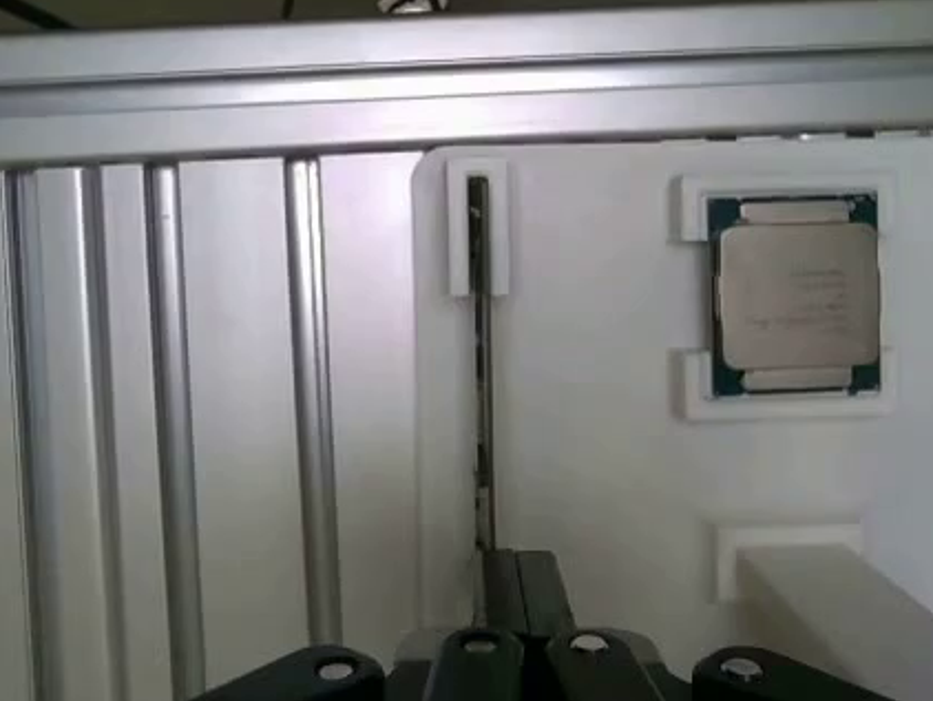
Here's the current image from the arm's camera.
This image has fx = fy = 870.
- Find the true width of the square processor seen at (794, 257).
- 43 mm
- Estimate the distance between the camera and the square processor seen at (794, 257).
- 225 mm
